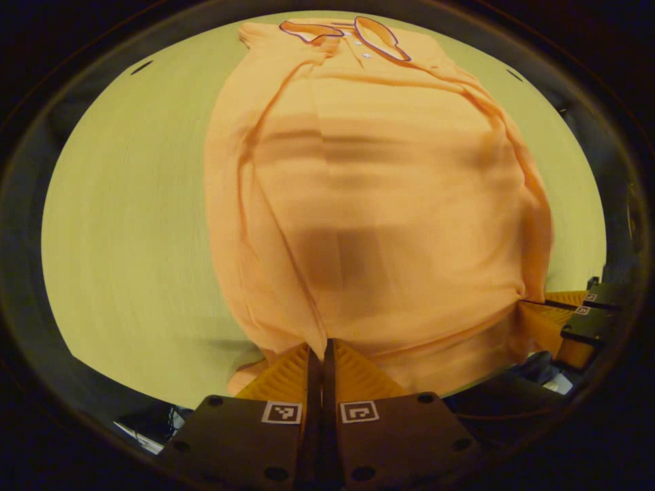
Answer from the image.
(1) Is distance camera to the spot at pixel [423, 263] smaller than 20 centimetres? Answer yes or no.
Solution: yes
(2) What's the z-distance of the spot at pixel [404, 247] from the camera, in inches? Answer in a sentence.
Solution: The spot at pixel [404, 247] sits 6.3 inches from the camera.
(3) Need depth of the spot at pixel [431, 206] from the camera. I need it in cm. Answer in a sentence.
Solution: The depth of the spot at pixel [431, 206] is 15.8 centimetres.
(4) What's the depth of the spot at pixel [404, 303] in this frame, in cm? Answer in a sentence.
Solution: The spot at pixel [404, 303] has a depth from the camera of 16.3 centimetres.
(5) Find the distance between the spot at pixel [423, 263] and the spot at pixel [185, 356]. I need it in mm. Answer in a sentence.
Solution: The direct distance between the spot at pixel [423, 263] and the spot at pixel [185, 356] works out to 263 millimetres.
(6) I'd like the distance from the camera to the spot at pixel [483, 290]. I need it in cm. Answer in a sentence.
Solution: From the lens, the spot at pixel [483, 290] is about 16.8 centimetres away.
